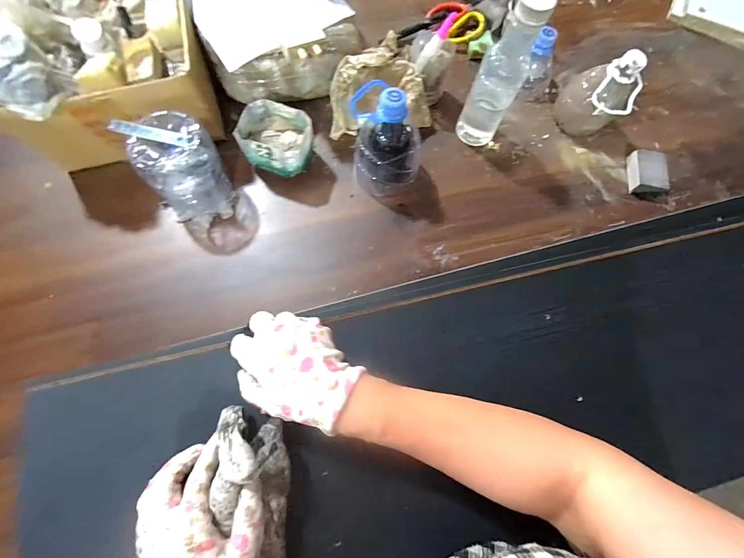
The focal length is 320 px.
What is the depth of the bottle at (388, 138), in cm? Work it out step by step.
Edges: (378, 79), (387, 196)
Actual span ≈ 16.6 cm
Span in pixels = √((387 − 378)² + (196 − 79)²) = 117 px
Distance from the camera = focal length × actual span / span in pixels = 320 × 16.6 / 117 = 45.4 cm
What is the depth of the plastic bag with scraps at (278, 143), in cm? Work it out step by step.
Edges: (236, 125), (313, 151)
Actual span ≈ 12.4 cm
Span in pixels = √((313 − 236)² + (151 − 125)²) = 81 px
Distance from the camera = focal length × actual span / span in pixels = 320 × 12.4 / 81 = 49.0 cm
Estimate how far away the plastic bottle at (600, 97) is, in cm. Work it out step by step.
Edges: (553, 109), (646, 65)
Actual span ≈ 16.4 cm
Span in pixels = √((646 − 553)² + (109 − 65)²) = 103 px
Distance from the camera = focal length × actual span / span in pixels = 320 × 16.4 / 103 = 51.0 cm
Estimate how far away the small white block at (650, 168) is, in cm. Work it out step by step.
Edges: (647, 149), (647, 193)
Actual span ≈ 7.2 cm
Span in pixels = 193 − 149 = 44 px
Distance from the camera = focal length × actual span / span in pixels = 320 × 7.2 / 44 = 52.4 cm
